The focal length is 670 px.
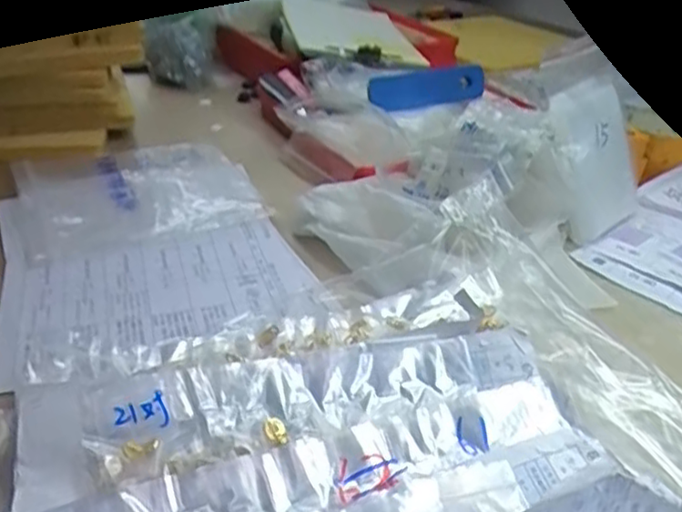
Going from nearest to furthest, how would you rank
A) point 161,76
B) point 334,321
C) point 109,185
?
point 334,321
point 109,185
point 161,76

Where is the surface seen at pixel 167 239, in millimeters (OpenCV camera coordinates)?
(-143, -14, 555)

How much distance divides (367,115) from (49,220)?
1.005 ft

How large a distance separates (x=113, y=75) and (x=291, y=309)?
42.1 cm

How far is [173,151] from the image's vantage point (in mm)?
710

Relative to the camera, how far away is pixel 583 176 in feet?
1.824

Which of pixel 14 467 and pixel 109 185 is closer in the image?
pixel 14 467

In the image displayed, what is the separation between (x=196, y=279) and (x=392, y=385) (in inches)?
7.39

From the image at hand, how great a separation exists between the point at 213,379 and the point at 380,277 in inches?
5.88

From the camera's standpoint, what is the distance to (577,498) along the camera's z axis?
0.270 metres

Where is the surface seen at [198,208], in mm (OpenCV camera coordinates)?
(-127, -43, 600)

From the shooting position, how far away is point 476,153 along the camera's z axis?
0.562 m

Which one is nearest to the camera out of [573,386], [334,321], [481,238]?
[573,386]

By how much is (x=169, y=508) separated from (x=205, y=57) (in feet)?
2.434

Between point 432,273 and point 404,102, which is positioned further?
point 404,102

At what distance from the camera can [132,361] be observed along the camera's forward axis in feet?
1.331

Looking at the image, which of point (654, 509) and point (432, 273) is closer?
point (654, 509)

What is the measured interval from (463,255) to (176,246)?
22.9cm

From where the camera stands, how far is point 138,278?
0.499 meters

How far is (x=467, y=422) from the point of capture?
363mm

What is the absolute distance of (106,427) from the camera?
0.350 metres

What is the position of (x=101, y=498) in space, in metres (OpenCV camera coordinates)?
(-0.114, 0.115, 0.320)

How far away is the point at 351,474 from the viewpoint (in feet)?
1.117
